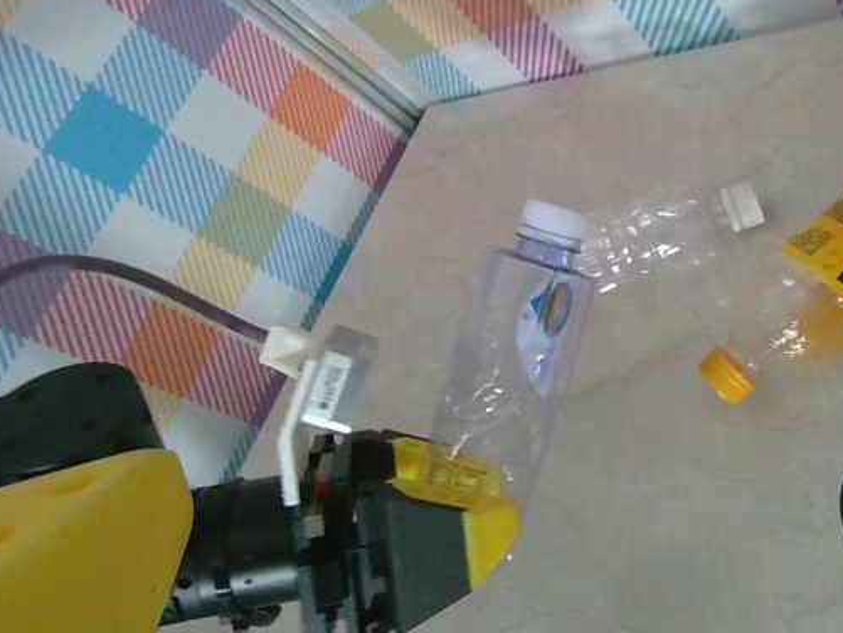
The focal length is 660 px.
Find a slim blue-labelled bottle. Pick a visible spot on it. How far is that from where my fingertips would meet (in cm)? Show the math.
Where the fingertips would meet: at (515, 480), depth ≈ 9.3 cm
Slim blue-labelled bottle: at (515, 354), depth ≈ 30.7 cm
Ahead = object depth − fingertip depth = 30.7 − 9.3 = 21.4 cm
Right of the fingertips ≈ 0.3 cm
Down from the fingertips ≈ 2.2 cm
Total distance = √(ahead² + right² + down²) = √(21.4² + 0.3² + 2.2²) = 21.5 cm
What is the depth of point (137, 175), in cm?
73.8
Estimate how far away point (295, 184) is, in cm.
86.3
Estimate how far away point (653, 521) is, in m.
0.395
